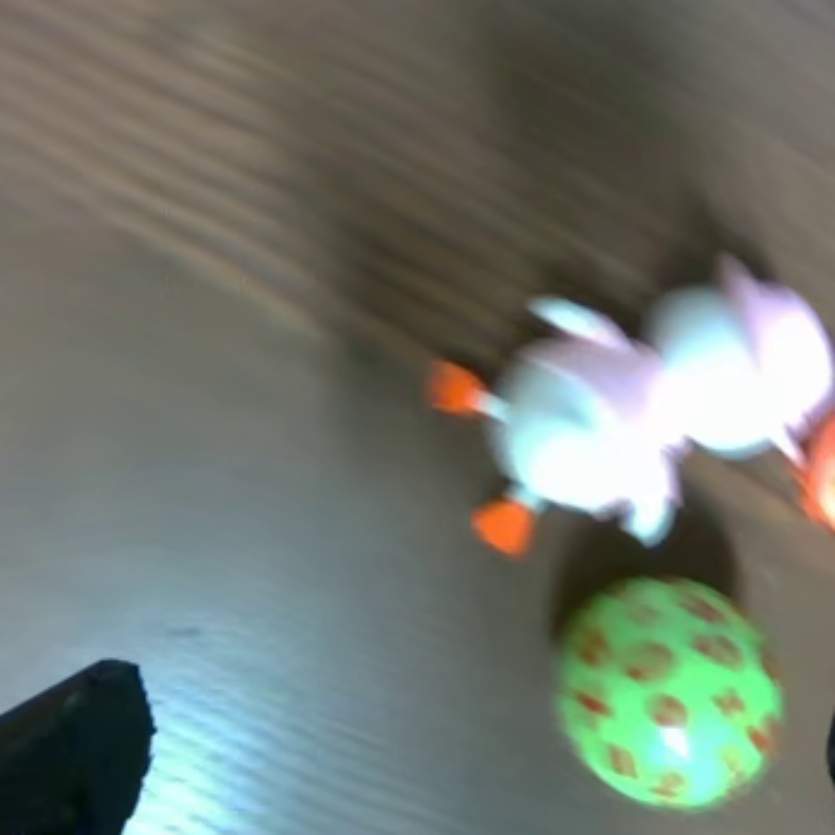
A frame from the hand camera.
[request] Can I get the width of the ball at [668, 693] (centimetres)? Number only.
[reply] 6.3
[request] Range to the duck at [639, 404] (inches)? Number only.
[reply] 9.3
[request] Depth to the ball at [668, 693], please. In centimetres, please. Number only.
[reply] 21.2
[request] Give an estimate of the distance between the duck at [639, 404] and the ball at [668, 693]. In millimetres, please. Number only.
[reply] 83
